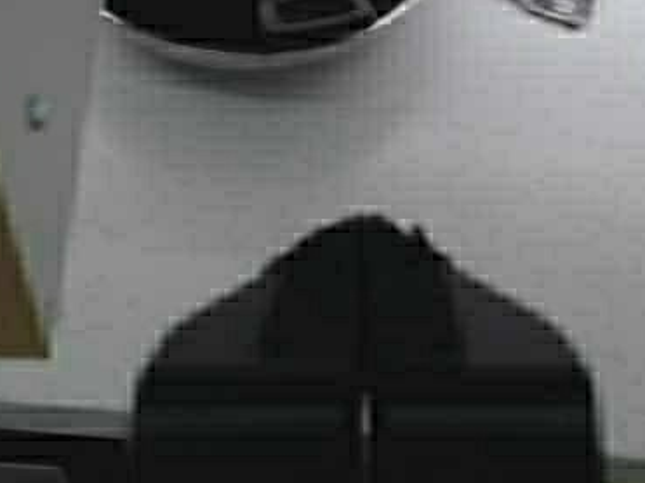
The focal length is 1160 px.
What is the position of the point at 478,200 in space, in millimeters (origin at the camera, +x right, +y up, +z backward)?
(101, 26, -738)

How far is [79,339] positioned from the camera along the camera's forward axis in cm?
66.0

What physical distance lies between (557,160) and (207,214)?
23.6 centimetres

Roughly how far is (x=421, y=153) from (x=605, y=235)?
132 mm

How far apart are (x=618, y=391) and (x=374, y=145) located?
0.760 ft

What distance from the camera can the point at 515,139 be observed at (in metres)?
0.78

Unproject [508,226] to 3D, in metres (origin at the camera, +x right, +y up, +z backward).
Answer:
(0.118, 0.009, -0.725)

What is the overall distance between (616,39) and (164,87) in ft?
1.10

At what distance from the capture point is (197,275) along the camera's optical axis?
2.269ft

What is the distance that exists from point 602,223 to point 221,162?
24.9cm

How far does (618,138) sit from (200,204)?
0.29 m

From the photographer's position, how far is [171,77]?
0.80 m

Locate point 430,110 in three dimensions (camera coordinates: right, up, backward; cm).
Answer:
(7.4, 9.1, -78.9)

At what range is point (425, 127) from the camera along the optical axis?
778 mm

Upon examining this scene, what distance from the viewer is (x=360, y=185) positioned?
74.2cm

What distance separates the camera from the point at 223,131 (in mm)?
768

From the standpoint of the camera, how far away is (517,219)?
0.73 metres

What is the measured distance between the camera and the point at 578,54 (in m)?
0.83
